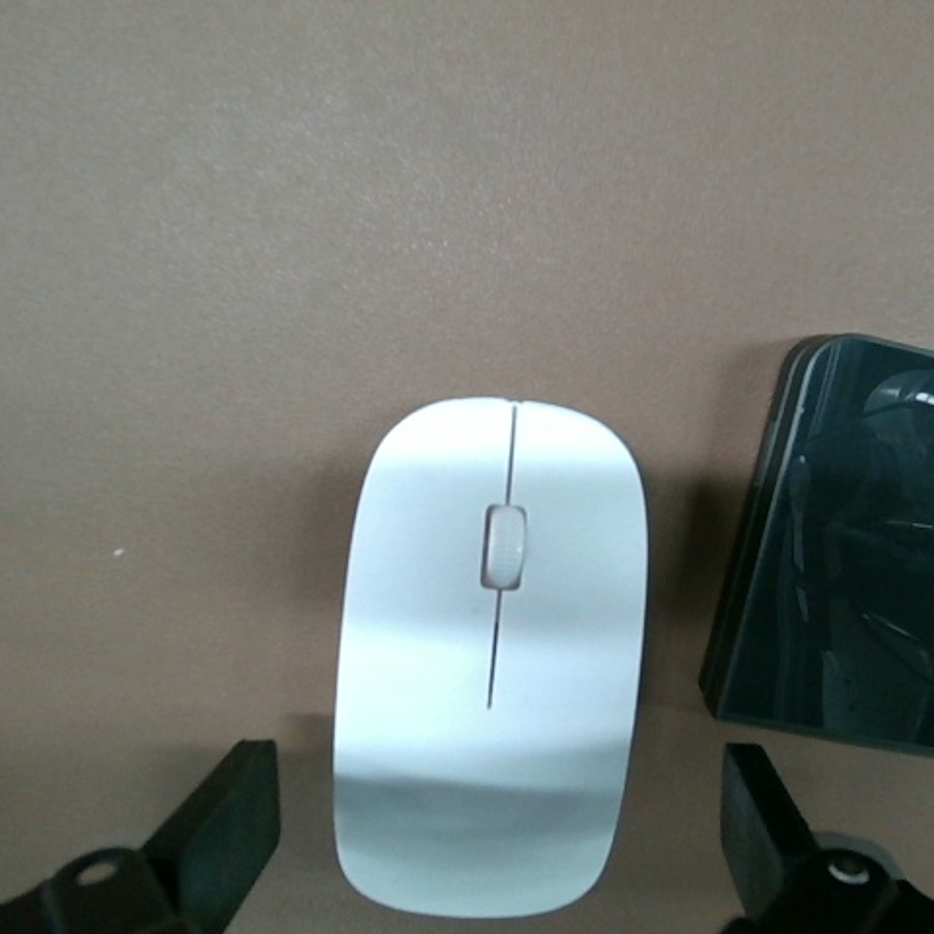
<question>If the mouse at (493, 656) were moved slightly leftward in the frame, would it get farther from the phone at (923, 553) in the image?</question>
<answer>Yes.</answer>
<question>With a horizontal ruler's zero at the left edge of the photo, which has the larger reading, the mouse at (493, 656) or the phone at (923, 553)?</question>
<answer>The phone.</answer>
